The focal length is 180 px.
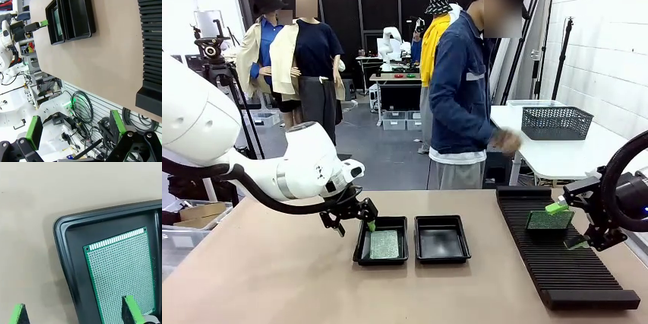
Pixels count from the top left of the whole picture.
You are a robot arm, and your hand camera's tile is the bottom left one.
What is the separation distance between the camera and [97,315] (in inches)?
7.40

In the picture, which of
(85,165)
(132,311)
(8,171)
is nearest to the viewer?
(132,311)

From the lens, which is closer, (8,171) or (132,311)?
(132,311)

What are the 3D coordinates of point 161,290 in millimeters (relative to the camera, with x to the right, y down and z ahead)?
(109, 62, 212)

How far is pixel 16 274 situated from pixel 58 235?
6.1 cm

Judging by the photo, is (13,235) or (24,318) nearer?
(24,318)

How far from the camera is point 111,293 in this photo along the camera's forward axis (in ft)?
0.624

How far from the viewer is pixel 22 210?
0.152 m

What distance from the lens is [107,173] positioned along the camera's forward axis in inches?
6.82

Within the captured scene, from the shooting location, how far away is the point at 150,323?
0.095 metres

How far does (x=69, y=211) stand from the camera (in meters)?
0.166

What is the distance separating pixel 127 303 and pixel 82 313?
0.047 metres

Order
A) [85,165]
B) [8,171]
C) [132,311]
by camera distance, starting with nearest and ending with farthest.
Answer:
1. [132,311]
2. [8,171]
3. [85,165]

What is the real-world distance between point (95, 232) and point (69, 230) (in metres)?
0.027

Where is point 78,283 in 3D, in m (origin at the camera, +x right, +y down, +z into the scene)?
(-0.002, 0.041, 0.175)

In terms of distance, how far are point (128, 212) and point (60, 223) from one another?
63 millimetres

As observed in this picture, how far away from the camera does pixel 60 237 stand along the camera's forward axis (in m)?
0.134

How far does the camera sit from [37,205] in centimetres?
15.6

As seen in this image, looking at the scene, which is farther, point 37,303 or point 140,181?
point 140,181

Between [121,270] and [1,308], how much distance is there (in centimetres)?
13.5

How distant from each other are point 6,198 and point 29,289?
8.9 cm

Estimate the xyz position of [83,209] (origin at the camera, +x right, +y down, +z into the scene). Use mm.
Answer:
(2, -33, 170)

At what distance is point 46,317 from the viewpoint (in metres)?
0.171
